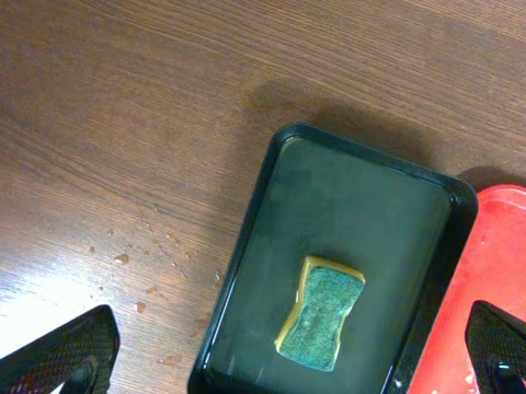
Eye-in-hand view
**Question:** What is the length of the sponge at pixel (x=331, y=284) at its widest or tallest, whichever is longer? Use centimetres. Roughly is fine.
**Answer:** 10

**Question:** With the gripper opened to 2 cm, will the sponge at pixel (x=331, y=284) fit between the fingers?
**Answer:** nope

